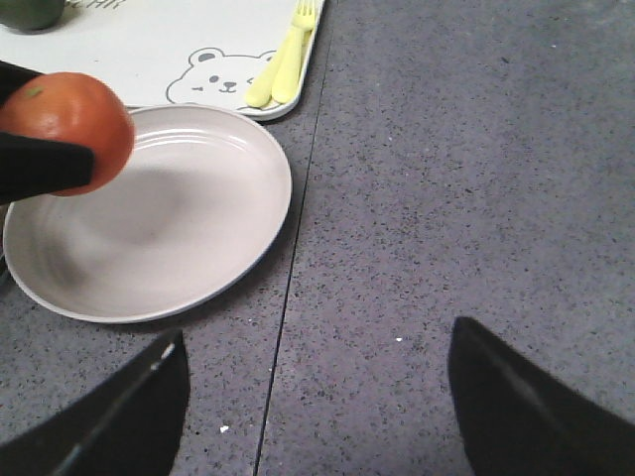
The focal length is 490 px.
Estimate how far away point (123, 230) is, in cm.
36.5
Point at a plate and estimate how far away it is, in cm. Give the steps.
Location: (142, 248)
Edge pixels: (43, 304), (267, 132)
Size in the image = √((267 - 43)² + (304 - 132)²) = 282 px
Actual size ≈ 19.3 cm
Depth = focal length · actual size / size in the image = 490 · 19.3 / 282 = 33.5 cm
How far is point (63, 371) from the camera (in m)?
0.298
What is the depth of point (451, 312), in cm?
30.6
